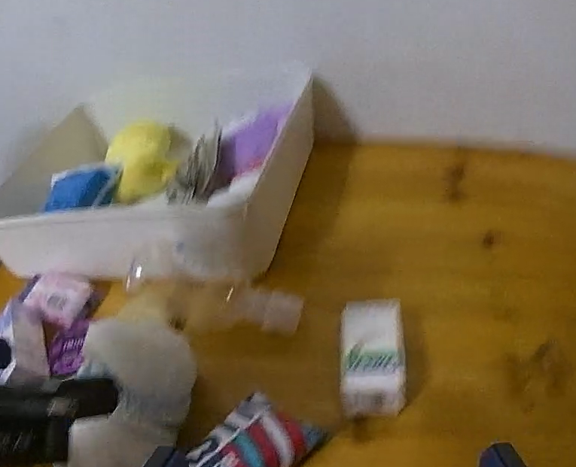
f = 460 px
[request] Does this frame include the small white box? True or false?
[reply] true
[request] please estimate depth for the surface at (310, 50)
Use cm. Number only.
[reply] 49.1
